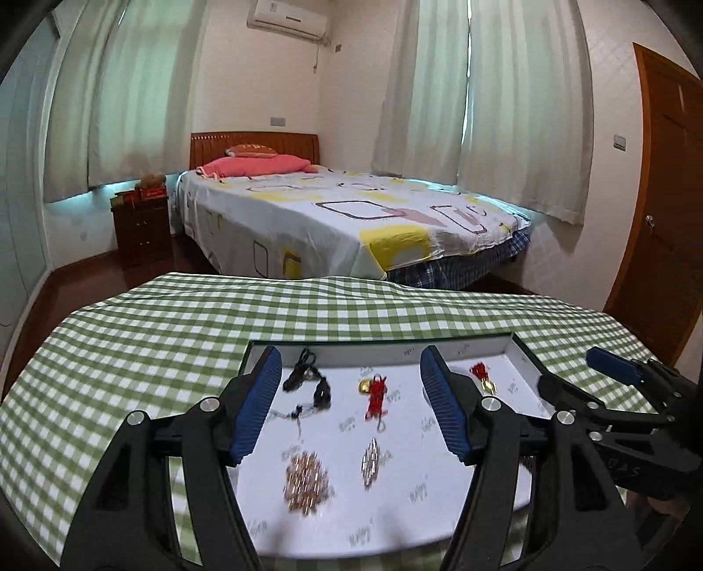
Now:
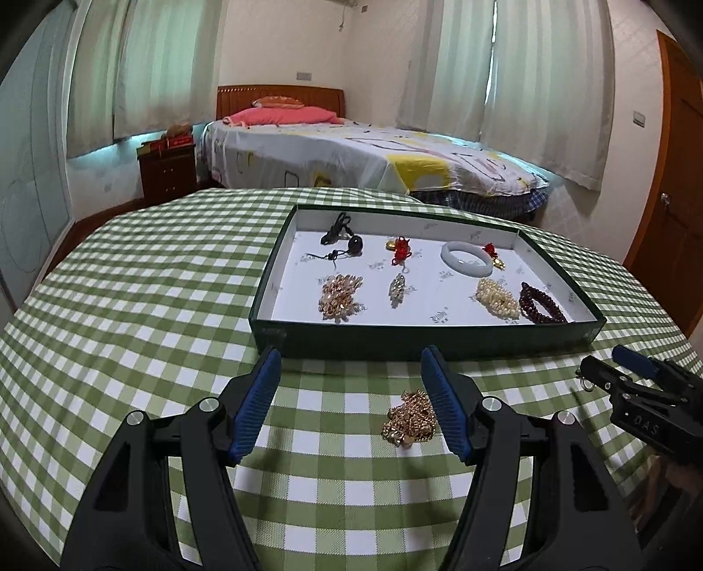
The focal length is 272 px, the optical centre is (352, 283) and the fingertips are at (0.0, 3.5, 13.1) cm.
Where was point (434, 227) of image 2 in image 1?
[415, 351]
